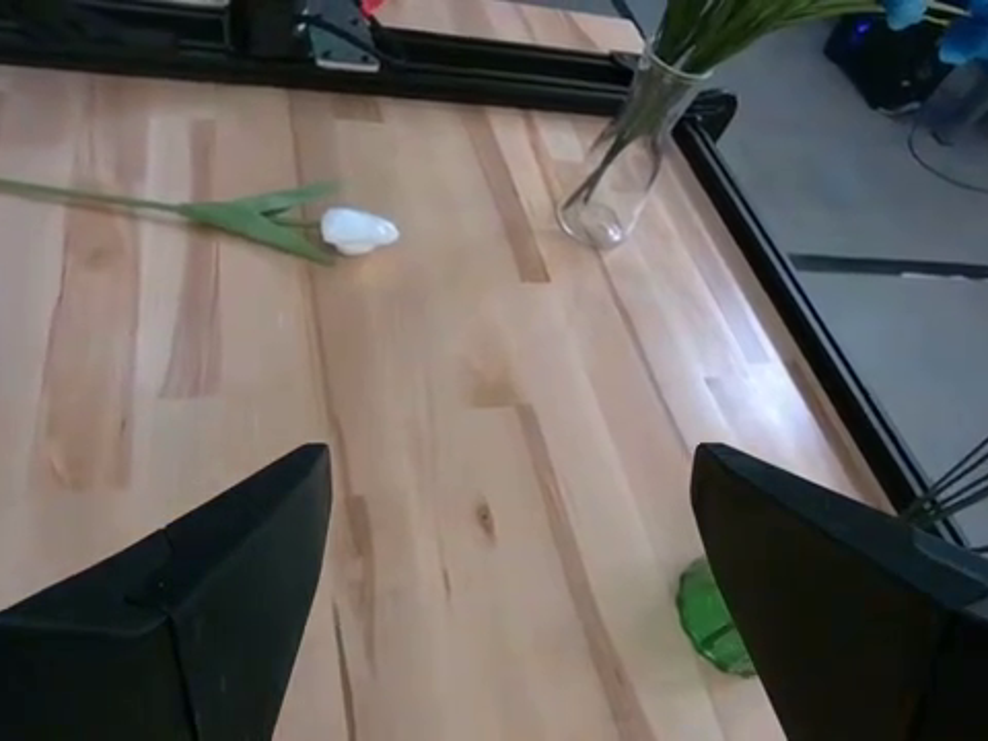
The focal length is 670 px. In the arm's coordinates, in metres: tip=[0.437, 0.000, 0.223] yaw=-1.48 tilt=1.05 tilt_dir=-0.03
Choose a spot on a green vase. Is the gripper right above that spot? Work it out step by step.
Green vase: pixel (704, 616)
Where the gripper would land: (371, 734)
Offset right in the picture ≈ 0.162 m
Offset up in the picture ≈ 0.058 m
Picture right, in the arm's axes = (cos(yaw), sin(yaw)) = (cos(-1.48), sin(-1.48)) = (0.091, -0.996)
Picture up, in the arm's axes = (-sin(yaw), cos(yaw)) = (0.996, 0.091)
Move = offset right · picture right + offset up · picture up = 0.162 · (0.091, -0.996) + 0.058 · (0.996, 0.091) = (0.073, -0.156) m
New position = tip + move = (0.437, 0.000) + (0.073, -0.156) = (0.510, -0.156) m
Distance to move = √(0.073² + (-0.156)²) = 0.172 m
Lined up (within 0.02 m)? 0.172 ≥ 0.02, so no
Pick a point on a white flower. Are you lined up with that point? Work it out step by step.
White flower: pixel (357, 233)
Where the gripper would land: (371, 734)
Offset right in the picture ≈ -0.039 m
Offset up in the picture ≈ 0.276 m
Picture right, in the arm's axes = (cos(yaw), sin(yaw)) = (cos(-1.48), sin(-1.48)) = (0.091, -0.996)
Picture up, in the arm's axes = (-sin(yaw), cos(yaw)) = (0.996, 0.091)
Move = offset right · picture right + offset up · picture up = -0.039 · (0.091, -0.996) + 0.276 · (0.996, 0.091) = (0.271, 0.064) m
New position = tip + move = (0.437, 0.000) + (0.271, 0.064) = (0.708, 0.064) m
Distance to move = √(0.271² + 0.064²) = 0.278 m
Lined up (within 0.02 m)? 0.278 ≥ 0.02, so no
